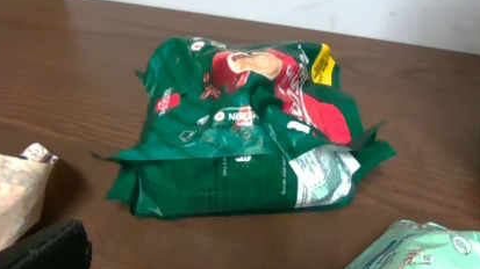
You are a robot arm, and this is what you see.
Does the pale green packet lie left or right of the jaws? right
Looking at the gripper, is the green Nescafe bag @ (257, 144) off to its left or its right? left
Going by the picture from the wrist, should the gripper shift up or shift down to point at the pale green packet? down
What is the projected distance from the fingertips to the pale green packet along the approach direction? 3.3 inches
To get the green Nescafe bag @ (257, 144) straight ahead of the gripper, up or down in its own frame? down
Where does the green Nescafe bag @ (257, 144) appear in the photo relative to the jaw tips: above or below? above
